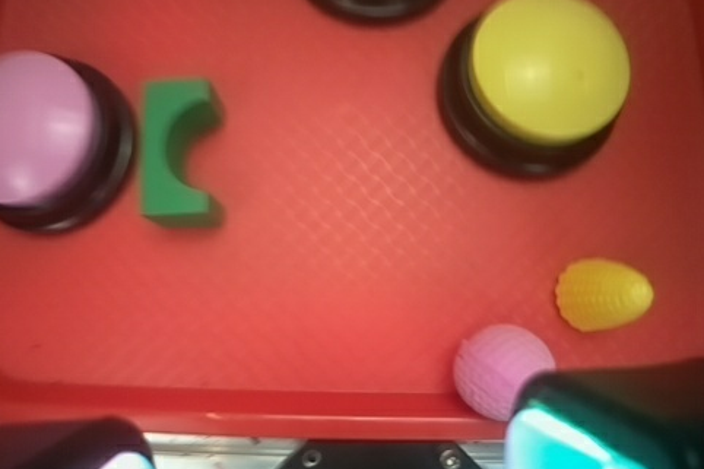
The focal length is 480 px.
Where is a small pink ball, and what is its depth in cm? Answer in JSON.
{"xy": [500, 357], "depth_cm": 18.9}
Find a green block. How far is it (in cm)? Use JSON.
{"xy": [181, 107], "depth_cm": 20.8}
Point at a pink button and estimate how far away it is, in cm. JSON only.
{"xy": [22, 123], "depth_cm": 20.0}
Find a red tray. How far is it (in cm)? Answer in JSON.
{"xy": [314, 316], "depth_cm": 22.5}
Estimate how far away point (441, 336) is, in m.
0.223
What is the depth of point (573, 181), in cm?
23.1
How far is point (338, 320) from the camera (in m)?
0.225
